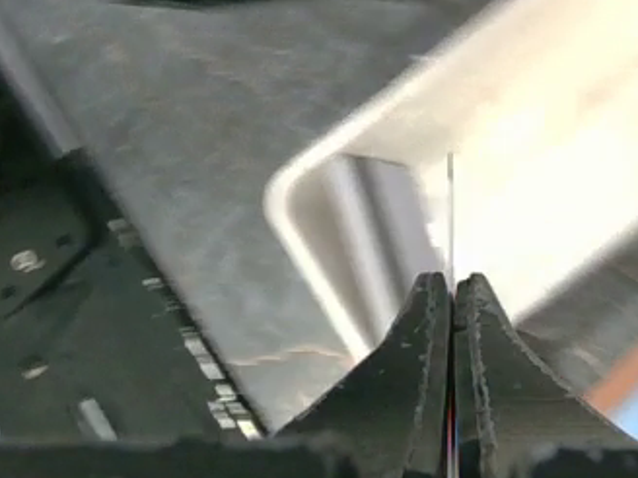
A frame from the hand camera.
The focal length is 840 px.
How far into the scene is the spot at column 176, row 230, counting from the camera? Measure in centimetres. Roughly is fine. 43 centimetres, roughly.
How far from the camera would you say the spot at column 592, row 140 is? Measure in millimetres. Somewhere near 341 millimetres.
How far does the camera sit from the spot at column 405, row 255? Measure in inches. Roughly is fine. It's 14 inches away.
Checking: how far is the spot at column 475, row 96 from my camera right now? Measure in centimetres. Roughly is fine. Roughly 34 centimetres.
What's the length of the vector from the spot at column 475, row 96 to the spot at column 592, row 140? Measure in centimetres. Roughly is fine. That's roughly 5 centimetres.
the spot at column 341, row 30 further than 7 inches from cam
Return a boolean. true
